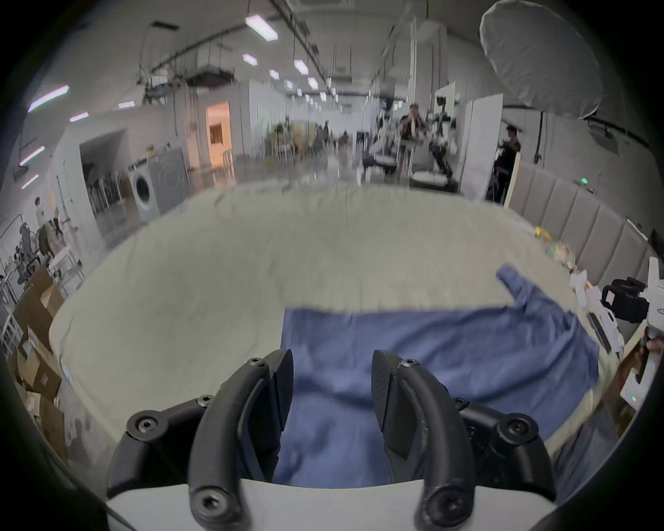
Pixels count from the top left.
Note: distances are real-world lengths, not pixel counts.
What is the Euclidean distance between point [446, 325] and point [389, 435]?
0.26 meters
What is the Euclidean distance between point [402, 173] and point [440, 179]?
1.71 meters
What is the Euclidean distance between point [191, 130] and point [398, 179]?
7.00 meters
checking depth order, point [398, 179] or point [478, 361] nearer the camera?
Point [478, 361]
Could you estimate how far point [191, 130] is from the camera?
4.60 meters
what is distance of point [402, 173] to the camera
3.80 meters
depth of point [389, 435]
0.07 meters
